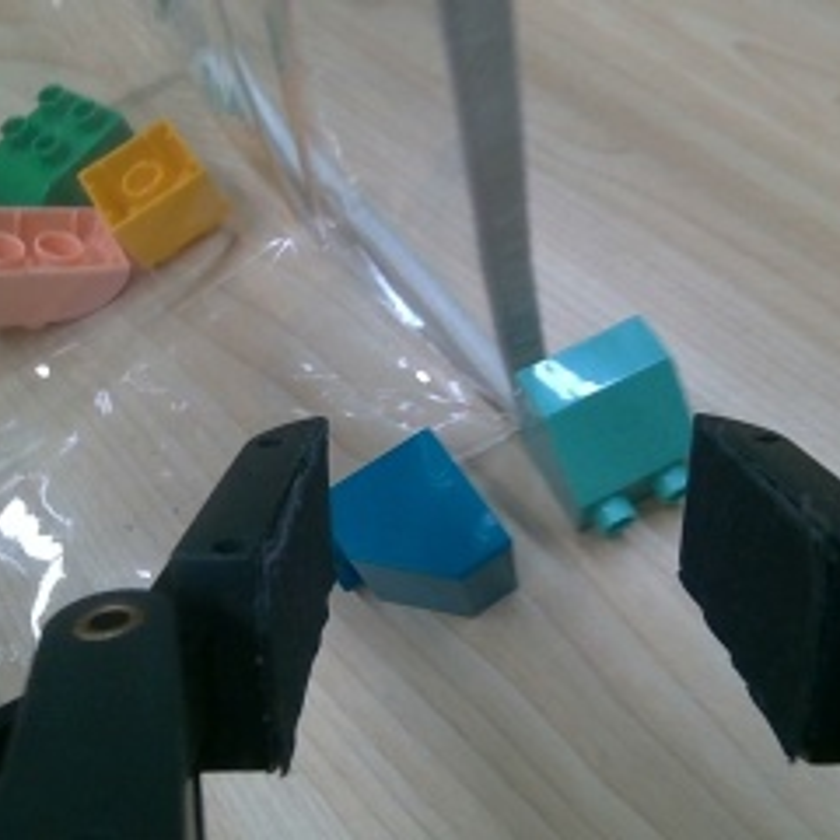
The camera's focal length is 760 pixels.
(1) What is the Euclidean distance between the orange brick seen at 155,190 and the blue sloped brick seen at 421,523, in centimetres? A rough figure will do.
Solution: 13 centimetres.
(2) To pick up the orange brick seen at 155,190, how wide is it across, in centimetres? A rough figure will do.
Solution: 3 centimetres.
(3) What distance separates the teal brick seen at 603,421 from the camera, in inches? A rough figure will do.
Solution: 6 inches.
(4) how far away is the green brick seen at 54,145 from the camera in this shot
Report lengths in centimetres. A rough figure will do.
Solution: 23 centimetres.
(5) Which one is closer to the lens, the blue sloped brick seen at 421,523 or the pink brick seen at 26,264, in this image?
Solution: The blue sloped brick.
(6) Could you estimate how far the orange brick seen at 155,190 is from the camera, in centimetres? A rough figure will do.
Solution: 22 centimetres.
